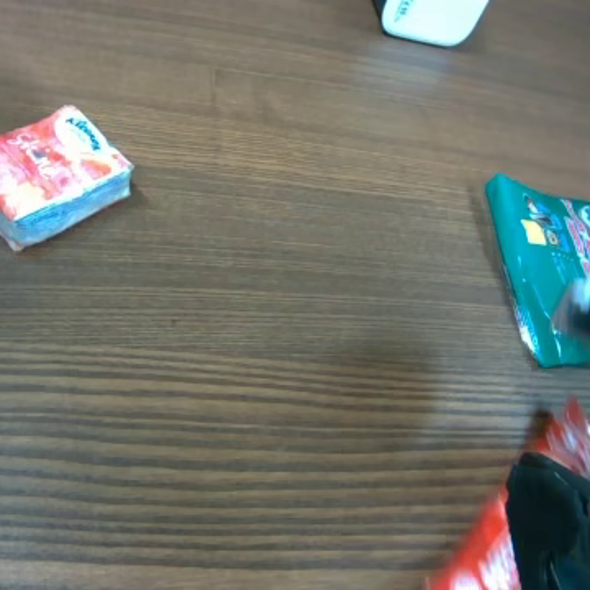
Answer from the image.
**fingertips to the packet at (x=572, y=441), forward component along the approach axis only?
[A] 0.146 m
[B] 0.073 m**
A

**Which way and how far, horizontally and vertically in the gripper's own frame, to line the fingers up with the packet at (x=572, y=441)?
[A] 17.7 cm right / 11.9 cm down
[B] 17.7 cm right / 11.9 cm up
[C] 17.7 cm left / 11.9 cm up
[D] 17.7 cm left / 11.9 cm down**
A

